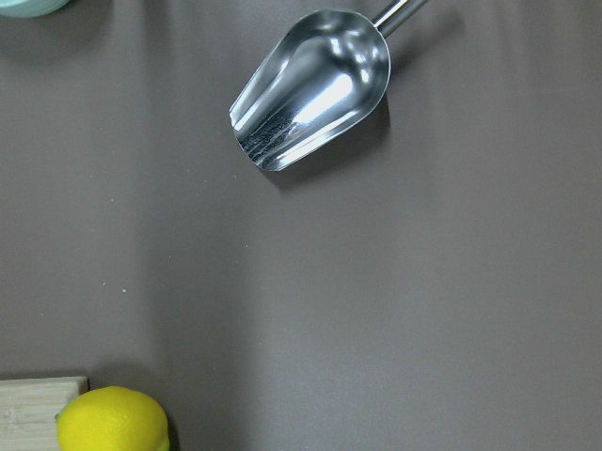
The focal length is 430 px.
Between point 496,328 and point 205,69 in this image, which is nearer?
point 496,328

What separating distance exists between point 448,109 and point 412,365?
8.91 inches

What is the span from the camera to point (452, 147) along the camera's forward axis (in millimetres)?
383

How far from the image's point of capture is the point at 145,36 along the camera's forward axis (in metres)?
0.41

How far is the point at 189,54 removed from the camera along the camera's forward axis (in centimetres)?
40.3

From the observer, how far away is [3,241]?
1.329ft

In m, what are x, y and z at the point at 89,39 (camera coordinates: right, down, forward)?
(-0.201, -0.174, 0.410)

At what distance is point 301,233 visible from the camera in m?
0.39

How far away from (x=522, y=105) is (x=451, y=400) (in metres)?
0.26

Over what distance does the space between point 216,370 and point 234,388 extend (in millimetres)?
22

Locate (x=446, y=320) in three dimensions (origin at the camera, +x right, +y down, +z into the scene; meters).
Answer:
(0.125, 0.084, 0.376)

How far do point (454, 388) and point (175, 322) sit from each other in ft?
0.82

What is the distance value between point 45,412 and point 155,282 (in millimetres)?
144

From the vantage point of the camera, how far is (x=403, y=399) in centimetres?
37.5

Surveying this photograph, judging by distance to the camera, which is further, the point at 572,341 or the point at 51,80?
the point at 51,80

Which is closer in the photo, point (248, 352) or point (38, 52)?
point (248, 352)

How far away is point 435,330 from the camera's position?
37.6cm

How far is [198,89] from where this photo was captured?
0.40m

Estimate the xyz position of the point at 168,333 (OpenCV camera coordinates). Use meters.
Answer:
(-0.120, 0.098, 0.391)

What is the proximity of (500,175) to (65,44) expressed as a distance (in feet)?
1.38

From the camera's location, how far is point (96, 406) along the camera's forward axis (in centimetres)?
34.1
